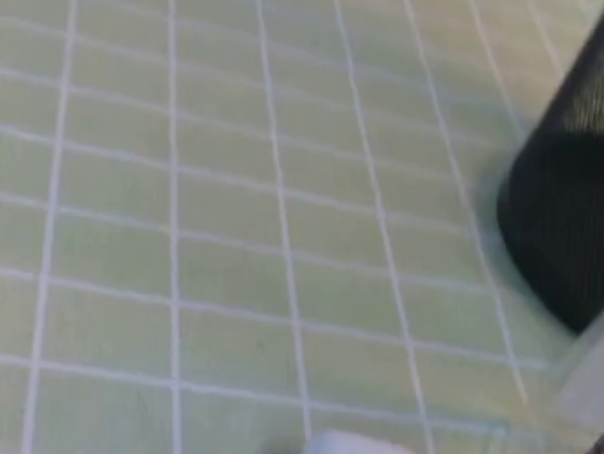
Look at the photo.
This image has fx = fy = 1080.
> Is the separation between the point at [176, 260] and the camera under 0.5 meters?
yep
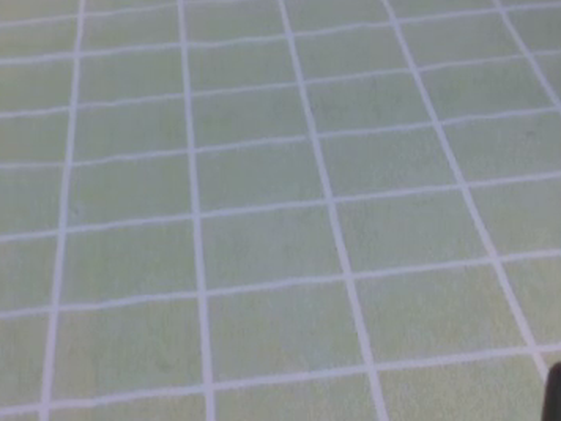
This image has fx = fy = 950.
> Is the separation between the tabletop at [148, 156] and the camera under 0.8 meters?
yep
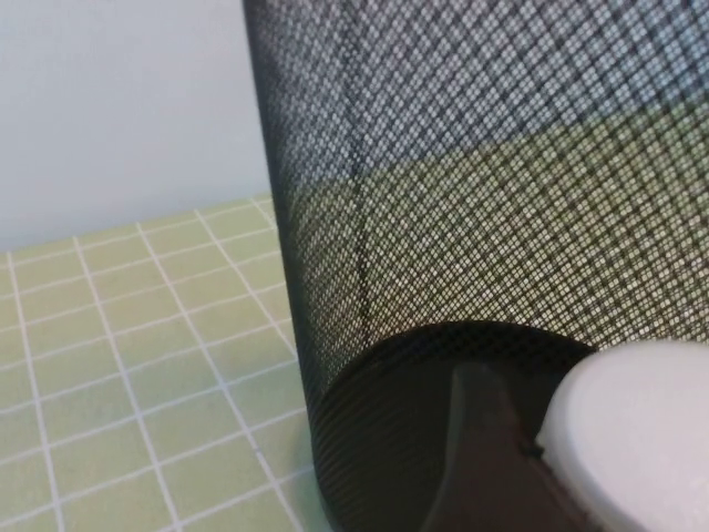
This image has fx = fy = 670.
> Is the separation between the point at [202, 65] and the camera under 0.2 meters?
nope
